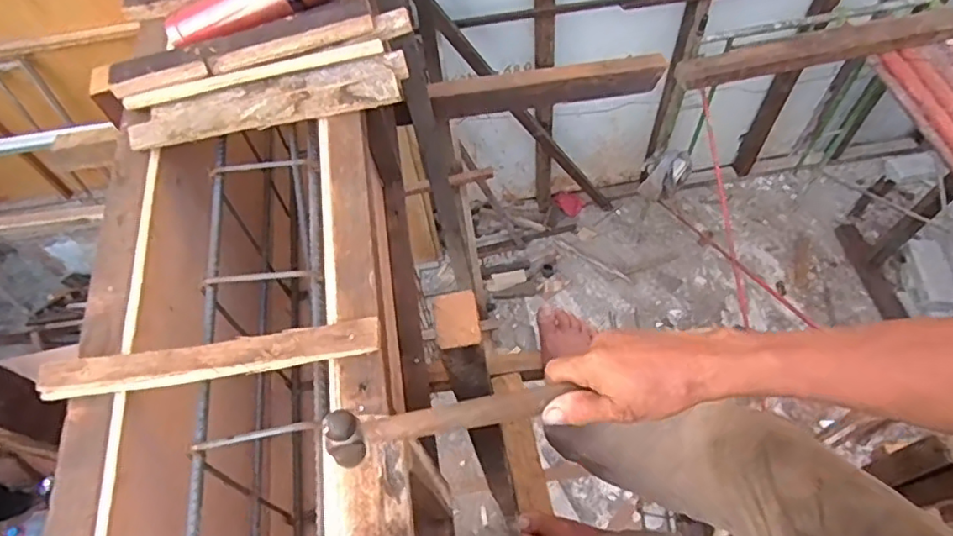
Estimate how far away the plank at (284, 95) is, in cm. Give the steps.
Edge pixels: (128, 135), (408, 75)
Physical size ≈ 36.3 cm
Size in the image = √((408 - 128)² + (135 - 75)²) = 286 px
Focal length ≈ 600 px
Distance from the camera = focal length · physical size / size in the image = 600 · 36.3 / 286 = 76.2 cm
